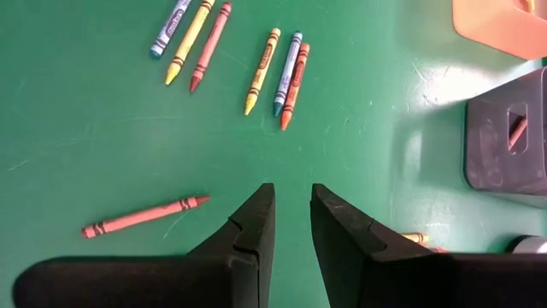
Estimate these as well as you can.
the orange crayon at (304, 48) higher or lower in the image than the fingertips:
higher
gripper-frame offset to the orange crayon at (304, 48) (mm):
right: 21, up: 55 and forward: 196
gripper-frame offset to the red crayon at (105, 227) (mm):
left: 130, down: 64 and forward: 69
